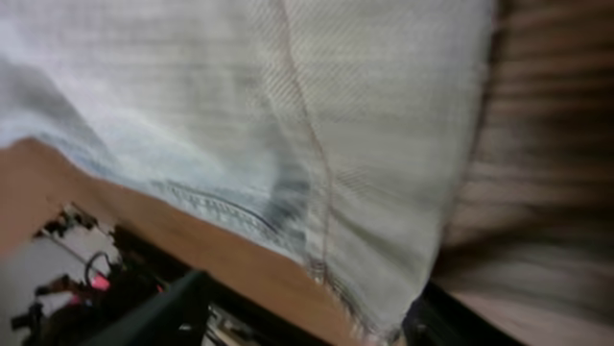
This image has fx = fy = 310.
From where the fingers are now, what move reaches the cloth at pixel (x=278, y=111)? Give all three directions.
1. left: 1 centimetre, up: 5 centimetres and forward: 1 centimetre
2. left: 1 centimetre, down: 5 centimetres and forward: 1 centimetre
1
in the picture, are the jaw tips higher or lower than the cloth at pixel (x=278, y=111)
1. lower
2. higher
1
